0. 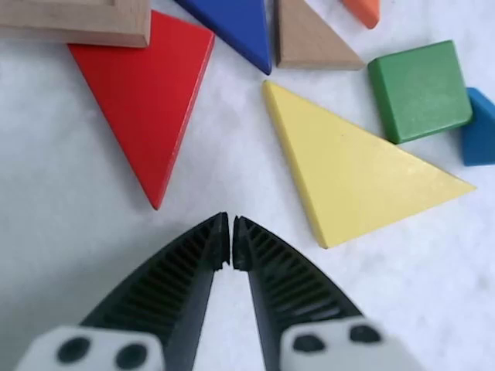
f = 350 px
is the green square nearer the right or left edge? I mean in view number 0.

right

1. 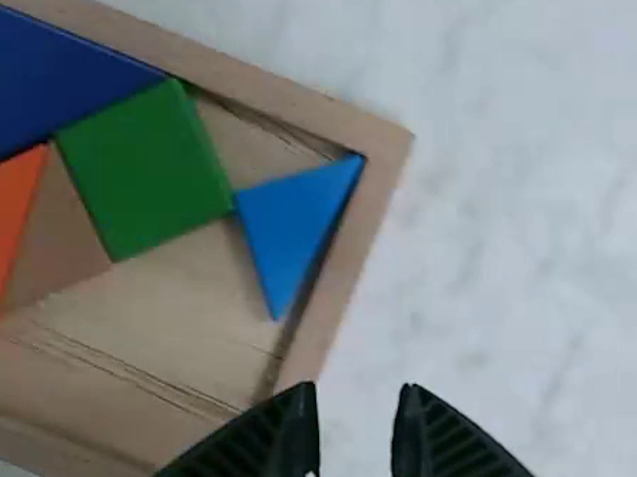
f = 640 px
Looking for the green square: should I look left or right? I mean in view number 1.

left

